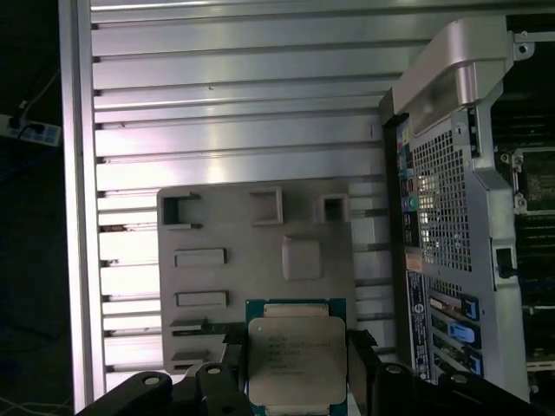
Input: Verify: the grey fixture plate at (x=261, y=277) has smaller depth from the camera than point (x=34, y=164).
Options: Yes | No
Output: Yes
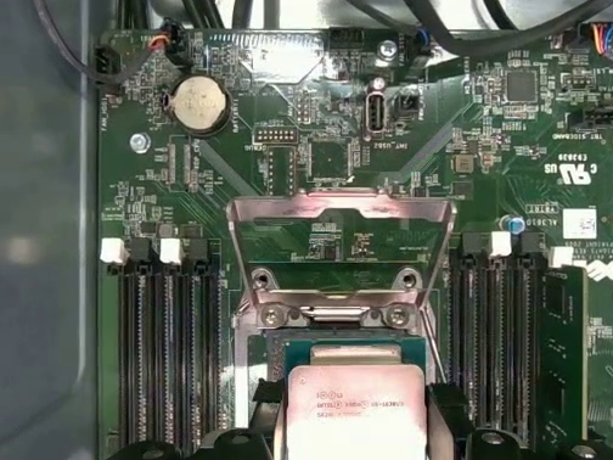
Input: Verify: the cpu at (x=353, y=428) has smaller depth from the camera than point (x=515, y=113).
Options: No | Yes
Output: Yes
